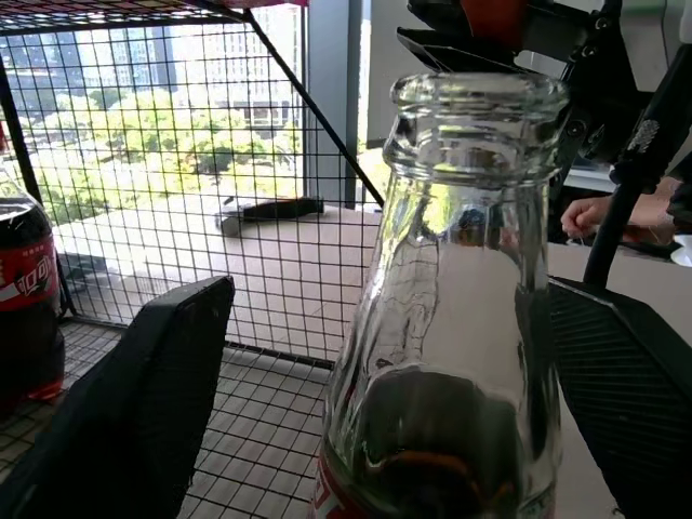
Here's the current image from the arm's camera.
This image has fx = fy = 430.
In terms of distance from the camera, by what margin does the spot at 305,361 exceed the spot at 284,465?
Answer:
Around 2.9 inches deeper.
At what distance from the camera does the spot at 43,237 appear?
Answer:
It's about 8.3 inches away.
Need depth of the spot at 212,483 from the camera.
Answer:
Around 7.6 inches.
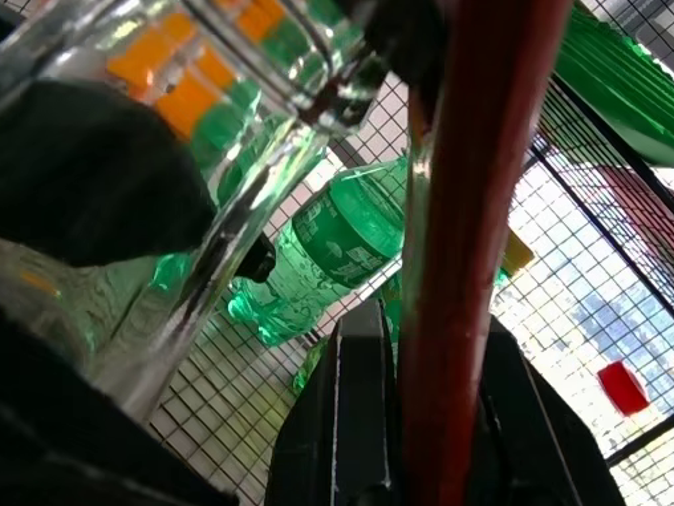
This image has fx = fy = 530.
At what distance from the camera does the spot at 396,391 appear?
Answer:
It's about 2.6 inches away.
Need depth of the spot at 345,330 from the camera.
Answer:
Around 3.1 inches.
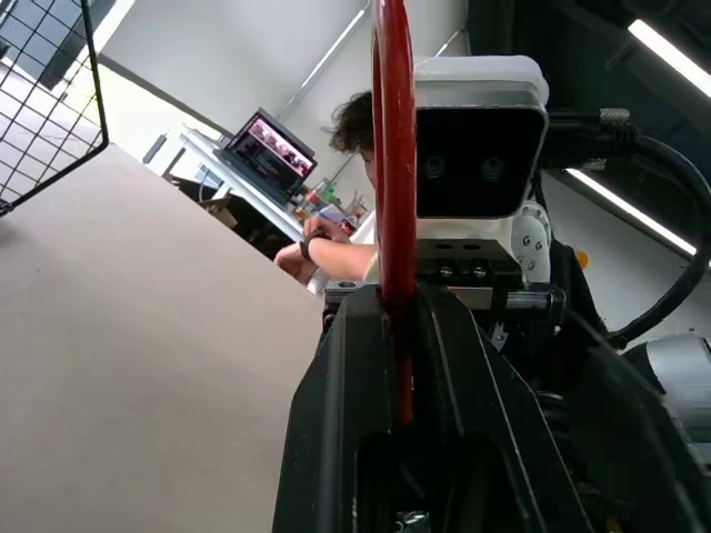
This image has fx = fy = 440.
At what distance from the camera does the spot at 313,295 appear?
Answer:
It's about 30.4 inches away.
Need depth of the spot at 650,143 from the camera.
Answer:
Around 5.6 inches.
